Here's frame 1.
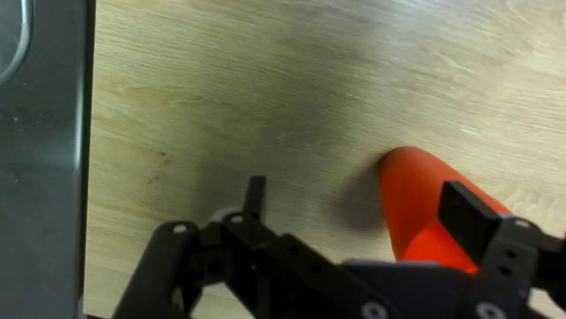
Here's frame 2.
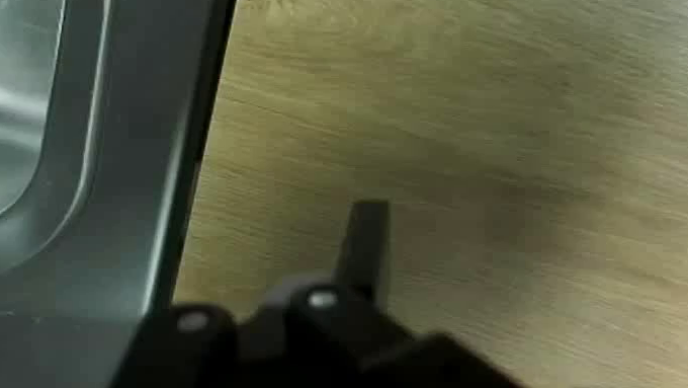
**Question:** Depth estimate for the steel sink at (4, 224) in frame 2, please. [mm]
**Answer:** 444mm

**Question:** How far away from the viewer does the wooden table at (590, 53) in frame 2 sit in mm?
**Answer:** 331mm

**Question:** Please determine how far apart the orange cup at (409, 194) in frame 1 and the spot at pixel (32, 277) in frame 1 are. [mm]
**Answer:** 454mm

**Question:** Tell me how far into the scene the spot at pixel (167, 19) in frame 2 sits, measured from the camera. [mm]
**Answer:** 379mm

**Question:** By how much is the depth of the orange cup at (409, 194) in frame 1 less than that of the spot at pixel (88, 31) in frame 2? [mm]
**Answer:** 165mm

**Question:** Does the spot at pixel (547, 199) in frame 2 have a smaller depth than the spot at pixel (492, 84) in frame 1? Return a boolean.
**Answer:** false

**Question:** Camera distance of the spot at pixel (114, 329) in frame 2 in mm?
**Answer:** 445mm

